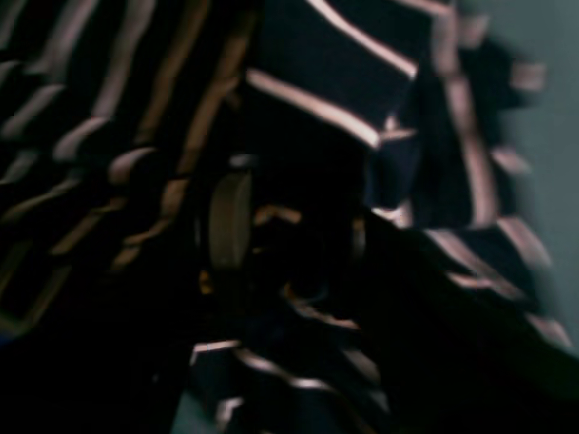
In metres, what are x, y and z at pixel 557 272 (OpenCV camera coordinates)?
(0.133, 0.027, 0.164)

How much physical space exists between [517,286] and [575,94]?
96 millimetres

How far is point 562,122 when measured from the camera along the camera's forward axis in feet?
0.525

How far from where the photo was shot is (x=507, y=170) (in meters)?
0.151

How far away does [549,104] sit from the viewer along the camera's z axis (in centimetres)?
16.0

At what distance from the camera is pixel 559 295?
165 millimetres

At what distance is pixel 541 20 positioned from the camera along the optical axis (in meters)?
0.157

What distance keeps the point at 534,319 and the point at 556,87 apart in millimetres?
112

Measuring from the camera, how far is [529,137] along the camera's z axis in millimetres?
159

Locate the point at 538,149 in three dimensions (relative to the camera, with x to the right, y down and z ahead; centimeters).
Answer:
(12.1, -3.3, 16.1)

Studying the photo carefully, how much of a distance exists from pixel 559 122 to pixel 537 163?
22 millimetres

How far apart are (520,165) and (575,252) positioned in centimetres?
5.4

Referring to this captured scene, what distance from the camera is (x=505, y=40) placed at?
6.15 inches

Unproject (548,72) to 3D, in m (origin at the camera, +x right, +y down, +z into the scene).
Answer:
(0.124, -0.069, 0.159)

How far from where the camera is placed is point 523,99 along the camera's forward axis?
15.7cm

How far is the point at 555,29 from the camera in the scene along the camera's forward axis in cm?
15.7

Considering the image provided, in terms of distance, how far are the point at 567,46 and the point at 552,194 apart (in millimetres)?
70

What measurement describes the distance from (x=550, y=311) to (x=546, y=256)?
0.092 ft
